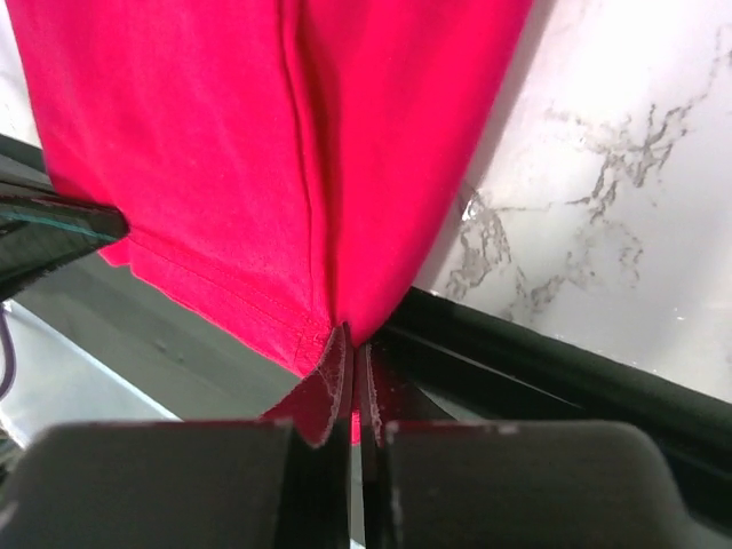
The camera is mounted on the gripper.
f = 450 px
Compare the surface at (84, 196) with the surface at (566, 528): which one is closer to the camera? Answer: the surface at (566, 528)
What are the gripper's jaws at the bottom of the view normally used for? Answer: They are used for grasping and holding objects.
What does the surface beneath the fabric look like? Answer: It is a glossy white surface with grey marble-like veins and a dark edge.
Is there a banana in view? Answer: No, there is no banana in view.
Check whether the distance from the camera to the surface at (110, 168) is below 400 millimeters. Answer: yes
Length of the straight line joining the surface at (110, 168) and the shirt at (229, 149)? Answer: 72 millimeters
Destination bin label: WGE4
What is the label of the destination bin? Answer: WGE4
the shirt at (229, 149) or the surface at (606, 367) nearer to camera Answer: the surface at (606, 367)
